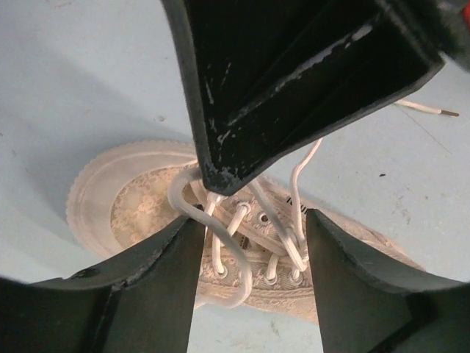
[request] To get the thin dark scratch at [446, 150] sliding away from the shoe, which side of it do I hit, right or left, camera view?
[reply] left
[request] In Hebrew reading order, which of the shoe or the thin dark scratch would be read first?
[reply] the thin dark scratch
[request] With y measured upward from the image's bottom edge, which of the shoe or the thin dark scratch comes first when sorting by y descending?
[reply] the thin dark scratch
